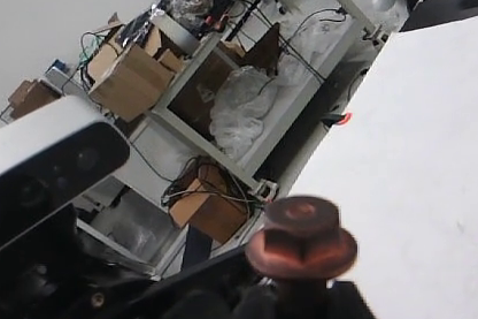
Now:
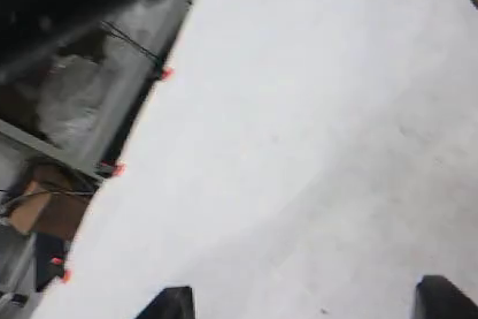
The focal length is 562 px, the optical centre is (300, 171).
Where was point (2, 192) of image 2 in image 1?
[169, 183]
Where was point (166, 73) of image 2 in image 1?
[342, 116]
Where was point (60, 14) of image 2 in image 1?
moved
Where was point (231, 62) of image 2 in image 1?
[415, 121]
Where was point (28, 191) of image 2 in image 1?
[191, 188]
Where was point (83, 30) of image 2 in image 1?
moved
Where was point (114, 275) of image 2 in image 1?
out of view
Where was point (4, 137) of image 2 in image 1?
[179, 134]
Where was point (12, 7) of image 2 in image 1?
moved
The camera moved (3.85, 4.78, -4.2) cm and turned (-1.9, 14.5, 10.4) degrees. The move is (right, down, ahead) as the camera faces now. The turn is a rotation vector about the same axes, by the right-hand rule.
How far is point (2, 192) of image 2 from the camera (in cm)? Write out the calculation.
Same point in image 1: (169, 183)
Lens distortion: small
Without the rotation = (169, 183) rotated by (1.9, -14.5, -10.4) degrees = (10, 204)
Disparity in y = 204 - 192 = 12 px
Pixels from centre = 204 - 171 = 33 px
Depth = (focal length * move down - pixels from centre * move ahead) / disparity = (562 * 4.78 - 33 * (-4.2)) / 12 = (2686.36 - (-138.6)) / 12 = 2824.96 / 12 = 235.4 cm
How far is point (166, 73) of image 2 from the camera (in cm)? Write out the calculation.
Same point in image 1: (342, 116)
Lens distortion: small
Without the rotation = (342, 116) rotated by (1.9, -14.5, -10.4) degrees = (187, 102)
Disparity in y = 102 - 73 = 29 px
Pixels from centre = 102 - 171 = -69 px
Depth = (focal length * move down - pixels from centre * move ahead) / disparity = (562 * 4.78 - (-69) * (-4.2)) / 29 = (2686.36 - 289.8) / 29 = 2396.56 / 29 = 82.6 cm
